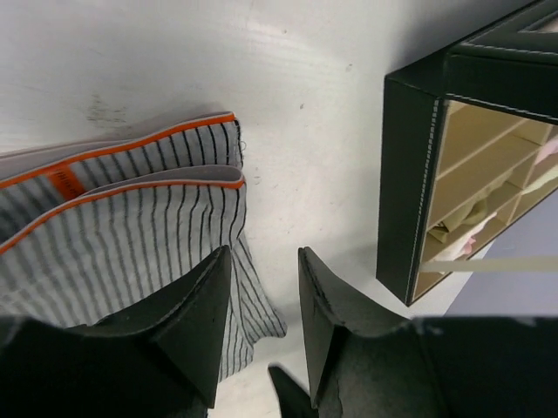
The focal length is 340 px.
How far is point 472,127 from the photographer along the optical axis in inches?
10.76

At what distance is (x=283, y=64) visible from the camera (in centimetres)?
18.3

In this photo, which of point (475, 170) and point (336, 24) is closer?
point (336, 24)

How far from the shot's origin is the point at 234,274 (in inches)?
9.86

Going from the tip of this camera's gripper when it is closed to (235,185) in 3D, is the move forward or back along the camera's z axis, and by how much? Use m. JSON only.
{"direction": "forward", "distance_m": 0.039}

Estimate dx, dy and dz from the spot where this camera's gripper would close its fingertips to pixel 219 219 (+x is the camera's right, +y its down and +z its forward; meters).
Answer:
(-0.030, -0.013, 0.057)

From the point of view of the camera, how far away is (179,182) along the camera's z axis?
0.556ft

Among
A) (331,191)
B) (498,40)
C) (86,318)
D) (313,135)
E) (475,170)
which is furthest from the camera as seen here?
(475,170)

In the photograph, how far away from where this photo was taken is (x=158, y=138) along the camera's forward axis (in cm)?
16.2

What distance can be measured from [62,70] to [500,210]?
43.2 centimetres

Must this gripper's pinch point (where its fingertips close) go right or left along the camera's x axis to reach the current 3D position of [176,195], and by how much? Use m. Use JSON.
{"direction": "left", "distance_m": 0.046}

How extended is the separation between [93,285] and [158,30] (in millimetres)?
132

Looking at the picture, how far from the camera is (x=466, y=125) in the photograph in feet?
0.90

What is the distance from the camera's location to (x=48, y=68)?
130 millimetres

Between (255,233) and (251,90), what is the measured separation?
0.337ft

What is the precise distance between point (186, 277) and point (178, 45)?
0.10 meters

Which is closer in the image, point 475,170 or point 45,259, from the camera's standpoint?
point 45,259

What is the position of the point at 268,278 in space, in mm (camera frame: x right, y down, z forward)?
(-7, 54, 285)

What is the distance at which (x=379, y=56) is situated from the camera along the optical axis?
0.22 metres

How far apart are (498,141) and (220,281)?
32.8cm

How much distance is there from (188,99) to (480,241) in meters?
0.38

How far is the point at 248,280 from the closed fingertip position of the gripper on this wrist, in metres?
0.12

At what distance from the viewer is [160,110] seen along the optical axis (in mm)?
162

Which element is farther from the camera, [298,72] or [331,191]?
[331,191]

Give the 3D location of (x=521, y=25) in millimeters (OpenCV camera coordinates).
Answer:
(127, -97, 176)

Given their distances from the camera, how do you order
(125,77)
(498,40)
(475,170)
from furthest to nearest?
(475,170) → (498,40) → (125,77)

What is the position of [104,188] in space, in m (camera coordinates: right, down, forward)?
(-0.079, -0.011, 0.156)
